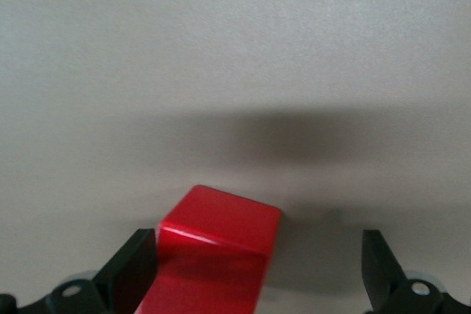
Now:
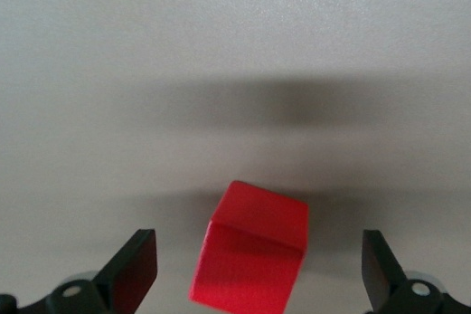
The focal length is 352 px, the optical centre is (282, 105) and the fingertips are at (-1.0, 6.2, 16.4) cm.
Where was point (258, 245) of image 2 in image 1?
[216, 251]
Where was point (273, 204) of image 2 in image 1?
[239, 208]
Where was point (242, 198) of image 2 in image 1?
[202, 201]
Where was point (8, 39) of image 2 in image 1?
out of view
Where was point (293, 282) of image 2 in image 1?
[259, 288]
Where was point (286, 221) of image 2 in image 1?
[252, 224]
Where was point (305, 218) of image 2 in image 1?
[276, 222]
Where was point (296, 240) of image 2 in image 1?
[259, 245]
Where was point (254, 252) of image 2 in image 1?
[212, 259]
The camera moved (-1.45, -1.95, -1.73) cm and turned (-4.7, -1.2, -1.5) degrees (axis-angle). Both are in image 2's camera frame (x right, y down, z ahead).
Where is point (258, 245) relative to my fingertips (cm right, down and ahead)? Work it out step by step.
Same point in image 1: (216, 251)
Lens distortion: small
With the camera's turn undone = (216, 251) rotated by (4.7, 1.2, 1.5) degrees = (222, 216)
Shift in x = 222 - 258 = -36 px
Pixels from centre = 222 - 282 = -60 px
Depth = (focal length * move right - pixels from centre * move ahead) / shift = (352 * (-1.45) - (-60) * (-1.73)) / (-36) = (-510.4 - 103.8) / (-36) = -614.2 / (-36) = 17.1 cm
Right of the camera = (x - centre x) * depth / focal length = (258 - 282) * 17.1 / 352 = -1.2 cm
Down from the camera = (y - centre y) * depth / focal length = (245 - 105) * 17.1 / 352 = 6.8 cm
Offset = (right, down, depth) - fingertips = (-1.2, 6.8, 17.1) - (-1.0, 6.2, 16.4) = (-0.2, 0.6, 0.7) cm
Would closing now pinch that exact spot? maybe
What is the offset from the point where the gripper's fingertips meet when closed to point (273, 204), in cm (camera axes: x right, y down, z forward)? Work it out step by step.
Same point in image 1: (239, 208)
Lens distortion: small
With the camera's turn undone = (239, 208) rotated by (4.7, 1.2, 1.5) degrees = (245, 176)
Shift in x = 245 - 273 = -28 px
Pixels from centre = 245 - 282 = -37 px
Depth = (focal length * move right - pixels from centre * move ahead) / shift = (352 * (-1.45) - (-37) * (-1.73)) / (-28) = (-510.4 - 64.01) / (-28) = -574.41 / (-28) = 20.5 cm
Right of the camera = (x - centre x) * depth / focal length = (273 - 282) * 20.5 / 352 = -0.5 cm
Down from the camera = (y - centre y) * depth / focal length = (204 - 105) * 20.5 / 352 = 5.8 cm
Offset = (right, down, depth) - fingertips = (-0.5, 5.8, 20.5) - (-1.0, 6.2, 16.4) = (0.5, -0.4, 4.1) cm
Would closing now pinch that exact spot? no
